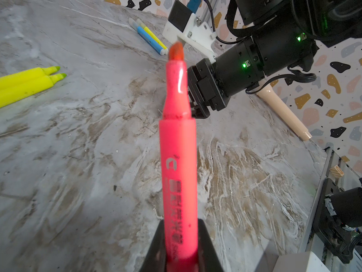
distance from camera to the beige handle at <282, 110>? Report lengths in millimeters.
The depth is 484 millimeters.
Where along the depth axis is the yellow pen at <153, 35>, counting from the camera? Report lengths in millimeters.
426 millimeters from the camera.
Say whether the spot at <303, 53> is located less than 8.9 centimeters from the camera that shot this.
Nope.
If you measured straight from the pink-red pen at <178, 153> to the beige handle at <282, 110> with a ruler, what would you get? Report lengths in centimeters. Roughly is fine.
Around 54 centimeters, point to point.
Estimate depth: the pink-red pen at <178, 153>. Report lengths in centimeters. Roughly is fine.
Somewhere near 6 centimeters.
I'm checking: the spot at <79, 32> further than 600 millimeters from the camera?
Nope.
